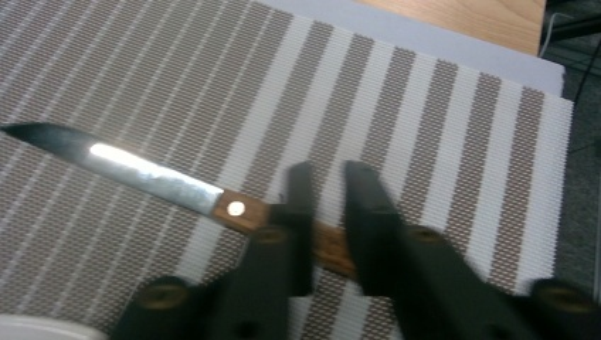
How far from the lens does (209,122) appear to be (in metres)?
0.149

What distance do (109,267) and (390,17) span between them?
0.189 metres

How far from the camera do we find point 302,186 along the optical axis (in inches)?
3.67

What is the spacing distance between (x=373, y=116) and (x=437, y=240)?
9.4cm

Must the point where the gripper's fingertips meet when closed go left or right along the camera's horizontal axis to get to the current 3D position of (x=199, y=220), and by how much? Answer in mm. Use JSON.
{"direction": "left", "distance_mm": 53}

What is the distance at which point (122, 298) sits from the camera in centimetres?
12.5

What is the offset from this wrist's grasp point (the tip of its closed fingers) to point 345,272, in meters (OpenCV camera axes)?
(0.009, 0.035, 0.010)

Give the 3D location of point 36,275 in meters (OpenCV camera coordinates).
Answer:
(-0.109, 0.044, 0.126)

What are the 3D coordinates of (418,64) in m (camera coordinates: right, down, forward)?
(0.064, -0.057, 0.165)

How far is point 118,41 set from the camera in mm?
160

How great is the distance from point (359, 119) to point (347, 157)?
0.021 metres

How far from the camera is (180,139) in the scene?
0.146 meters

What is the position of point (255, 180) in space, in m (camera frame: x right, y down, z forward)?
(-0.020, 0.005, 0.142)

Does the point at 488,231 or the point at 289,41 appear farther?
the point at 289,41

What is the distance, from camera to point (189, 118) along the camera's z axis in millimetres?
149

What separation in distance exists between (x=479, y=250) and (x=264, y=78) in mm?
131

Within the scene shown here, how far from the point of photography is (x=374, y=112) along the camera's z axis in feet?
0.509

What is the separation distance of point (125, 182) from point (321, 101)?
0.100 meters

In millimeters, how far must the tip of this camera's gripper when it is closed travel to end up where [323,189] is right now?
30

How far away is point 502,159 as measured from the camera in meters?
0.152

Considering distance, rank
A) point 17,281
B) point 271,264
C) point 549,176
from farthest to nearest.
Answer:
point 549,176 → point 17,281 → point 271,264

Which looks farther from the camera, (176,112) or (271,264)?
(176,112)

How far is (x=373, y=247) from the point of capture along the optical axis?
0.258 ft

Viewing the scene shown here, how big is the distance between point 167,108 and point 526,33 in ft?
0.742

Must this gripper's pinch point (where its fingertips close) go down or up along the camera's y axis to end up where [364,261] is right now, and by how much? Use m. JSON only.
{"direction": "down", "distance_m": 0.017}

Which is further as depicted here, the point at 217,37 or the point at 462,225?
the point at 217,37

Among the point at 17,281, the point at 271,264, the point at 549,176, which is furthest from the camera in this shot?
the point at 549,176
